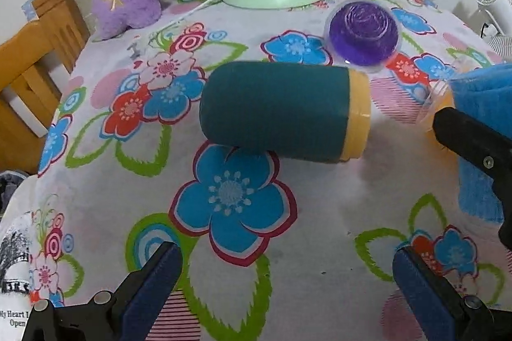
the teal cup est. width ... 6.4 cm.
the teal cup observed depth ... 14.8 cm.
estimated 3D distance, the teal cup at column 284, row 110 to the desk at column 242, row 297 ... 11.5 cm.
